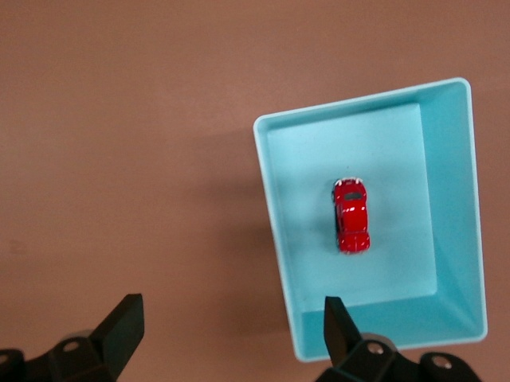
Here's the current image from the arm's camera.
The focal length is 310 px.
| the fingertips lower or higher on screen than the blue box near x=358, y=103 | lower |
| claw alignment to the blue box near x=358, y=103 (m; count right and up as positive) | (0.13, 0.14) |
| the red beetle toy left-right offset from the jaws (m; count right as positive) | 0.14 |
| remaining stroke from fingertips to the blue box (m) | 0.21 |
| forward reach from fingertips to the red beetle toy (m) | 0.26 |
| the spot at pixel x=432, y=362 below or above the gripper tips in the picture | below |
